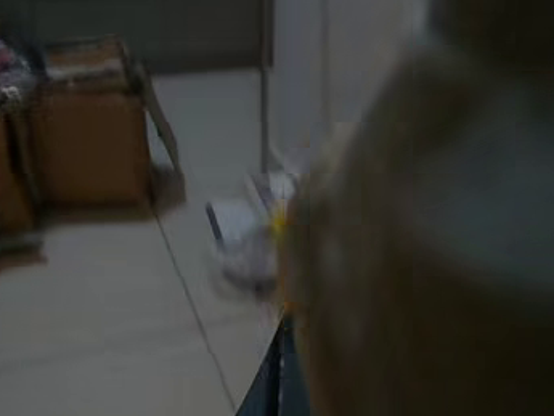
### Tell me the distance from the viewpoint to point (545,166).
6.2 centimeters

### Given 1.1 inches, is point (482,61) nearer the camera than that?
no

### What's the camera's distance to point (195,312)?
121.9 centimeters

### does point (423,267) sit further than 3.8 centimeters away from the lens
yes

